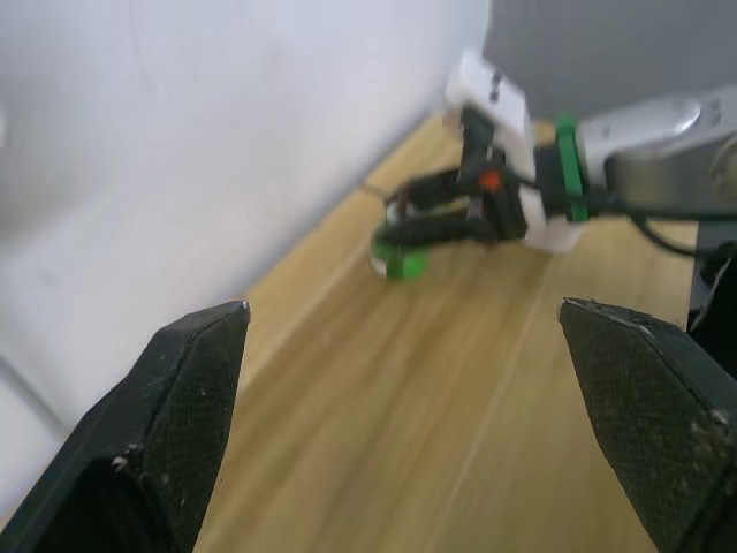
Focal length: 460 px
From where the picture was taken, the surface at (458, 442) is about 29.9 cm away.
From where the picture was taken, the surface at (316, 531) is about 26.6 cm away.
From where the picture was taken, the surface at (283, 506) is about 27.7 cm away.
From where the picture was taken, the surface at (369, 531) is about 26.5 cm away.
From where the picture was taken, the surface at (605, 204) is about 26.1 cm away.
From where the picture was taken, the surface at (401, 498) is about 27.7 cm away.
